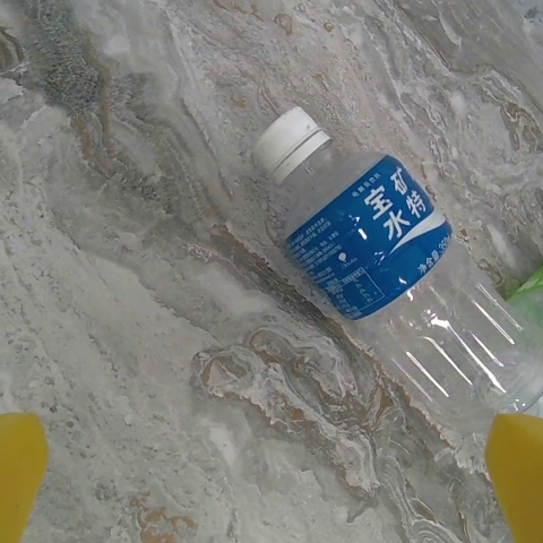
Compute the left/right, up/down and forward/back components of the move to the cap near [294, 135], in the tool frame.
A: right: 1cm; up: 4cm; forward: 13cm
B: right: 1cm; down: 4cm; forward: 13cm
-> A: right: 1cm; up: 4cm; forward: 13cm
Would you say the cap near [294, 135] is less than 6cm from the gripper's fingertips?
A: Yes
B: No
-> B: No
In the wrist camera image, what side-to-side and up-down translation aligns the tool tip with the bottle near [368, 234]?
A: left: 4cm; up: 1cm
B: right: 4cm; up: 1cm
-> B: right: 4cm; up: 1cm
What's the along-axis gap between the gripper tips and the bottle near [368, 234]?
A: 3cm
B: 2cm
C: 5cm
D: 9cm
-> D: 9cm
